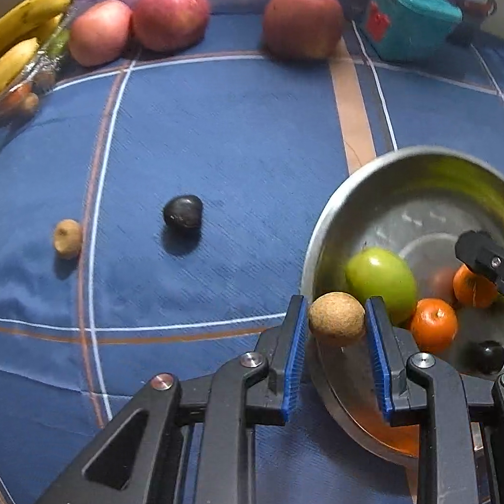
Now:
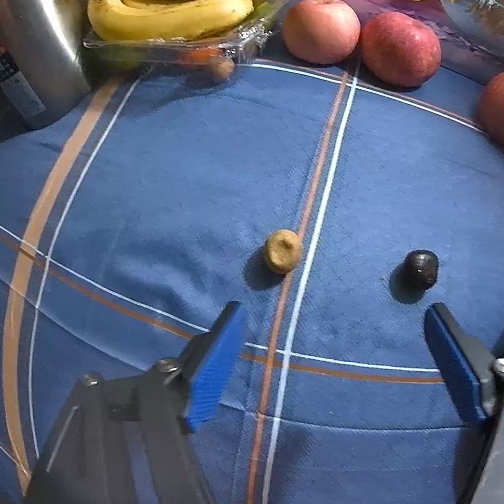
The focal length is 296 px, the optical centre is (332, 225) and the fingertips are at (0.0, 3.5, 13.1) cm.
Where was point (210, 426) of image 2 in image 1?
[67, 412]
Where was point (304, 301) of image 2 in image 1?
[94, 278]
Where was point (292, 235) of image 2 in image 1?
[68, 222]
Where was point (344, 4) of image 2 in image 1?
[113, 1]
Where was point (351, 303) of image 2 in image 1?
[130, 269]
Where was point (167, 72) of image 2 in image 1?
[0, 123]
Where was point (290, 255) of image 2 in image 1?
[66, 240]
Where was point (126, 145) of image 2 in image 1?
out of view
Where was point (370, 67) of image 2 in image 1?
[145, 46]
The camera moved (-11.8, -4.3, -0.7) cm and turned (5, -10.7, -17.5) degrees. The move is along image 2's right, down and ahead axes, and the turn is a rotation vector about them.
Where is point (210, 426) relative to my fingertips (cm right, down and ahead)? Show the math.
Match in image 1: (67, 412)
Lens distortion: too large to triangulate
Estimated depth ≈ 14.3 cm
Right of the camera ≈ -7.7 cm
Down from the camera ≈ 12.6 cm
From the fingertips = (right, down, depth) − fingertips = (-7.7, 12.6, 14.3) − (0.0, 3.5, 13.1) = (-7.7, 9.1, 1.2) cm
Would the fingertips close on that exact spot? no
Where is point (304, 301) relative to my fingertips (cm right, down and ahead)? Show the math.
Match in image 1: (94, 278)
Lens distortion: too large to triangulate
Estimated depth ≈ 18.3 cm
Right of the camera = (x − centre x) × depth / focal length = (304 − 332) × 18.3 / 296 = -1.7 cm
Down from the camera = (y − centre y) × depth / focal length = (301 − 225) × 18.3 / 296 = 4.7 cm
From the fingertips = (right, down, depth) − fingertips = (-1.7, 4.7, 18.3) − (0.0, 3.5, 13.1) = (-1.7, 1.2, 5.2) cm
Would the fingertips close on that exact spot? no
